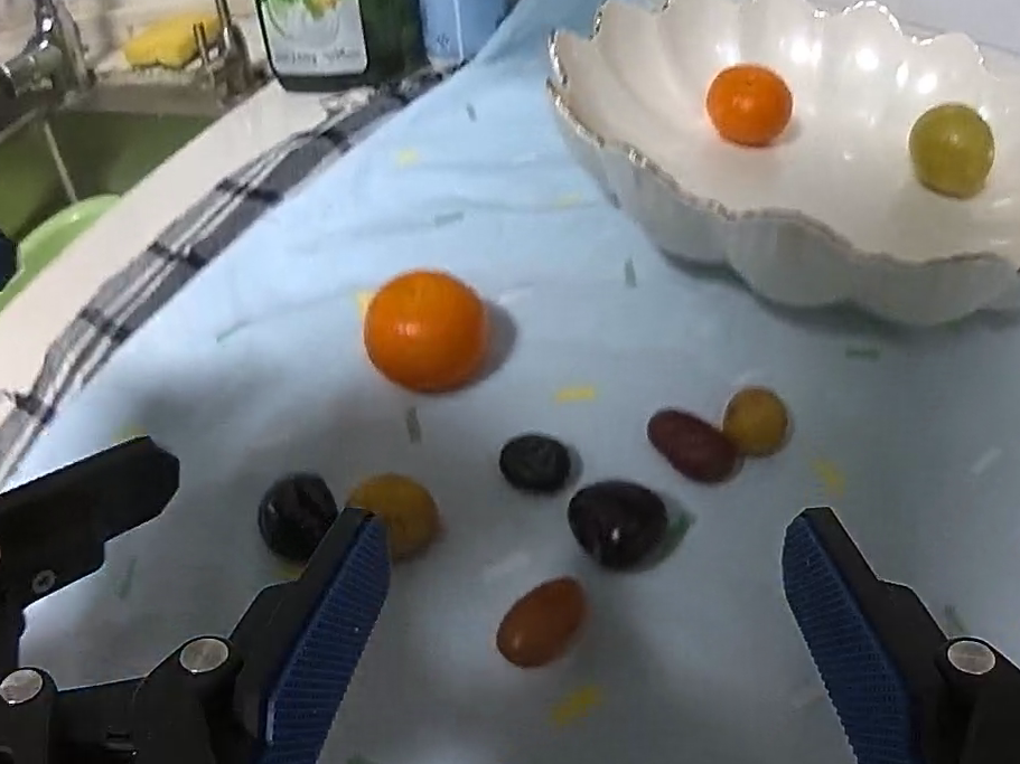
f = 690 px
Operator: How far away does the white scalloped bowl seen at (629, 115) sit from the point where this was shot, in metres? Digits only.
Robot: 0.352
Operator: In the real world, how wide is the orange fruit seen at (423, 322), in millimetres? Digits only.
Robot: 44
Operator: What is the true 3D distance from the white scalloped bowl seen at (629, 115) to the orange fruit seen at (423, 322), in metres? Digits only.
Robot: 0.182
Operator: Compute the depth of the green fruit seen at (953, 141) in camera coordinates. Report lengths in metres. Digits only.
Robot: 0.309
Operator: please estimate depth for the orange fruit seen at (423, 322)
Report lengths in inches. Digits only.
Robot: 9.0
